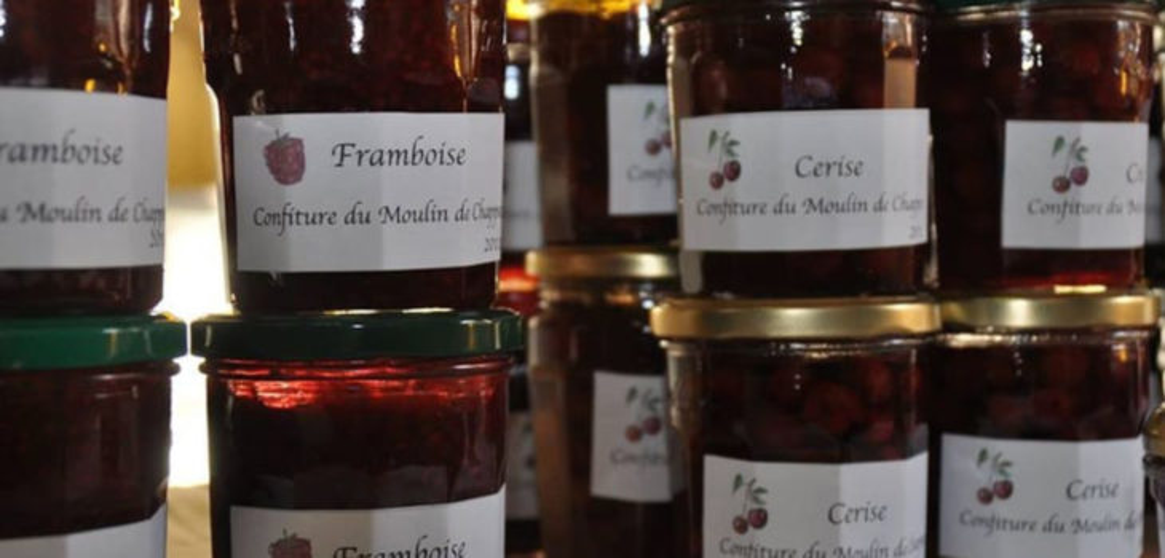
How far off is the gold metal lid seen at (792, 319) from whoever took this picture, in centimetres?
69.4 centimetres.

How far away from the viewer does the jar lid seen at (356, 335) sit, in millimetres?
619 millimetres.

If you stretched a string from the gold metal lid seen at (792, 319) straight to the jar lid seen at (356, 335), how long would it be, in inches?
5.6 inches.

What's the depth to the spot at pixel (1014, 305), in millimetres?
739 millimetres.

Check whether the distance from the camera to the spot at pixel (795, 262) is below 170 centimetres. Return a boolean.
True

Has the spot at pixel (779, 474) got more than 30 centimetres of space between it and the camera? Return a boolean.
True

